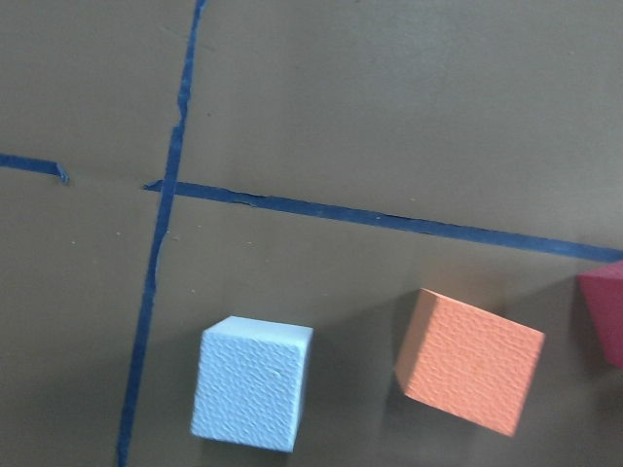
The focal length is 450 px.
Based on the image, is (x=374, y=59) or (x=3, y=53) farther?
(x=3, y=53)

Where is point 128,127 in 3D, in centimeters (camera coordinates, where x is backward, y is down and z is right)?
(-33.2, -7.7, -13.6)

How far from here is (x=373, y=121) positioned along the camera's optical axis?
31.9cm

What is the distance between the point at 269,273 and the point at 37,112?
8.43 inches

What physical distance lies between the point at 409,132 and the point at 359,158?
39 millimetres

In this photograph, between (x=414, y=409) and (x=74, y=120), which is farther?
(x=74, y=120)

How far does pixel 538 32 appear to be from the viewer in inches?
12.34

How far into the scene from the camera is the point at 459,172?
12.29 inches

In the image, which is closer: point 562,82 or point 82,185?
point 562,82

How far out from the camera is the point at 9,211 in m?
0.34

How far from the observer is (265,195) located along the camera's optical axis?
1.055ft

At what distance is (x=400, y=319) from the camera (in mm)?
310

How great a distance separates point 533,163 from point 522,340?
128 mm

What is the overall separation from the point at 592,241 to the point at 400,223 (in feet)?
0.42

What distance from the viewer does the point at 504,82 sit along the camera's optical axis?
0.31 m

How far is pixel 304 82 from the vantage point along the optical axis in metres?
0.32

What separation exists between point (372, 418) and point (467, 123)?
215 millimetres

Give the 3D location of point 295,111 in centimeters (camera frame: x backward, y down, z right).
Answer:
(-32.3, -8.7, -1.2)

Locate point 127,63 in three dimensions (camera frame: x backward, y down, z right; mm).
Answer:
(-335, -125, -138)

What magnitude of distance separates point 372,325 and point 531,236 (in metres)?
0.12

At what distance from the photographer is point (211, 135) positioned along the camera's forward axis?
327mm
